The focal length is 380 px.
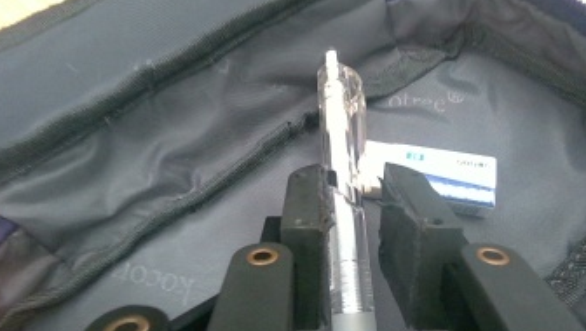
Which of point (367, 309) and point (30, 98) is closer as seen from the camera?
point (367, 309)

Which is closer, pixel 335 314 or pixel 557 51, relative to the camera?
pixel 335 314

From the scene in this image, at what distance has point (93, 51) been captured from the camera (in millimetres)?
150

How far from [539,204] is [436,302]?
6.4 cm

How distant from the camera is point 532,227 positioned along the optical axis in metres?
0.110

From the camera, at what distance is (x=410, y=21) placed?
0.490 feet

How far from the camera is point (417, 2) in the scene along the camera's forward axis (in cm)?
14.5

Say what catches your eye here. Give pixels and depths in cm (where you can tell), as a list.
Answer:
- clear-tipped pen (347,140)
- white eraser (440,175): 11.7 cm

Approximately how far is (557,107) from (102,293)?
166mm

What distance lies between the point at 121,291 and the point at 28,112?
6.8cm

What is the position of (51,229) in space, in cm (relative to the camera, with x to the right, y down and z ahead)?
(-7.7, 2.1, 12.7)

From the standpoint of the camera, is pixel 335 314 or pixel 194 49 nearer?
pixel 335 314

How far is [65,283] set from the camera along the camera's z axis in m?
0.124

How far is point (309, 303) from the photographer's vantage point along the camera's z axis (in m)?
0.075

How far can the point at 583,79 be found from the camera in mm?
122

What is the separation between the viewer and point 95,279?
125 millimetres

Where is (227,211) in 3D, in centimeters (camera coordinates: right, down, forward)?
(-2.2, 1.6, 13.3)

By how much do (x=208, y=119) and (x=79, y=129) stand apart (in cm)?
4.1
